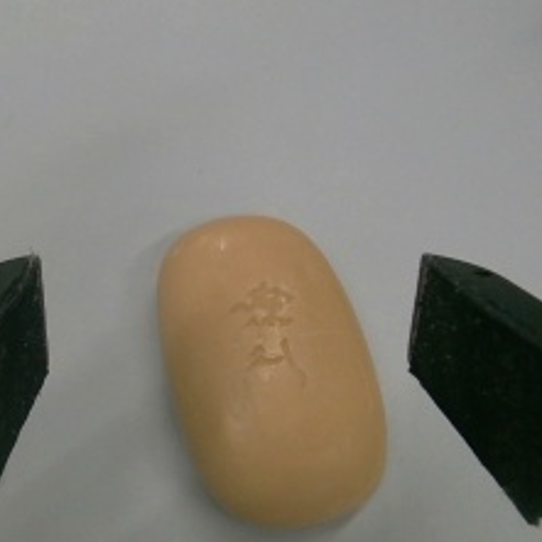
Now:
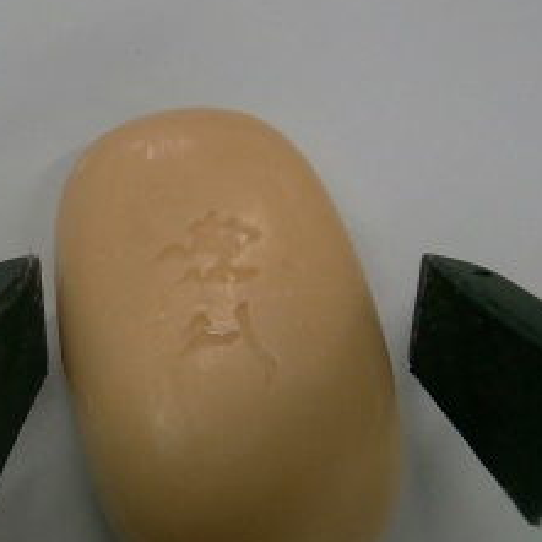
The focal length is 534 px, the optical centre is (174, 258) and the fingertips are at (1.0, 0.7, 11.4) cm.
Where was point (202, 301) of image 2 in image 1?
[259, 337]
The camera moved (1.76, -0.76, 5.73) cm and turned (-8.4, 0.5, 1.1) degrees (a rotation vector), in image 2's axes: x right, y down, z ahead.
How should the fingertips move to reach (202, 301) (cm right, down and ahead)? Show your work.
Match in image 1: (259, 337)
Lens distortion: small
With the camera's turn undone = (259, 337) rotated by (8.4, -0.5, -1.1) degrees = (254, 257)
Disparity in x = 254 - 202 = 52 px
Pixels from centre = 254 - 174 = 80 px
Depth = (focal length * move right - pixels from centre * move ahead) / disparity = (534 * 1.76 - 80 * 5.73) / 52 = (939.84 - 458.4) / 52 = 481.44 / 52 = 9.3 cm
Right of the camera = (x - centre x) * depth / focal length = (202 - 174) * 9.3 / 534 = 0.5 cm
Down from the camera = (y - centre y) * depth / focal length = (301 - 258) * 9.3 / 534 = 0.7 cm
Offset = (right, down, depth) - fingertips = (0.5, 0.7, 9.3) - (1.0, 0.7, 11.4) = (-0.5, 0.0, -2.1) cm
Between the fingers? yes
